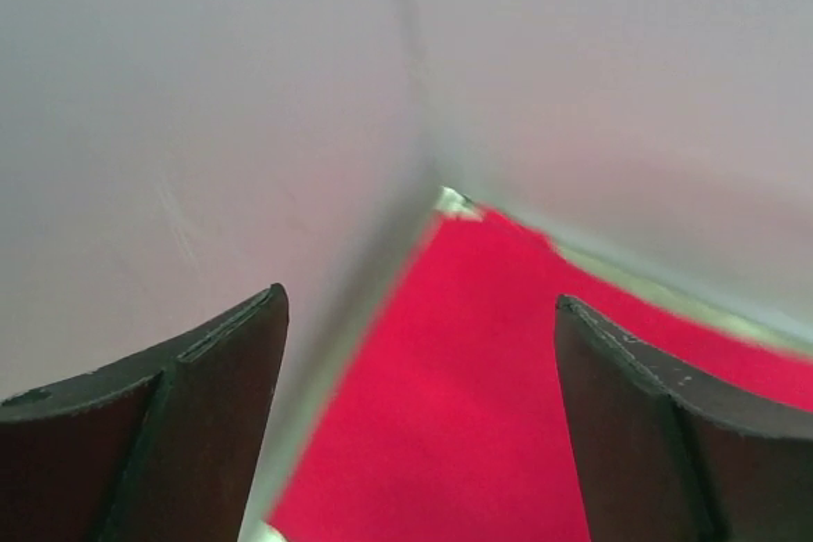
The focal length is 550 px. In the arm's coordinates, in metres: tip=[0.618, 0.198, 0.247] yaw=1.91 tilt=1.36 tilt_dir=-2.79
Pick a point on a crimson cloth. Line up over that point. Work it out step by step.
Crimson cloth: pixel (436, 465)
Going straight down, the gripper lands at: (457, 422)
Error right in the image ≈ -0.013 m
Error up in the image ≈ -0.024 m
Image right, in the arm's axes = (cos(yaw), sin(yaw)) = (cos(1.91), sin(1.91)) = (-0.333, 0.943)
Image up, in the arm's axes = (-sin(yaw), cos(yaw)) = (-0.943, -0.333)
Move = error right * image right + error up * image up = -0.013 * (-0.333, 0.943) + (-0.024) * (-0.943, -0.333) = (0.027, -0.004) m
Target = tip + move = (0.618, 0.198) + (0.027, -0.004) = (0.645, 0.194) m
Distance to move = sqrt(0.027^2 + (-0.004)^2) = 0.027 m
Lined up before moving (within 0.02 m)? 0.027 >= 0.02, so no
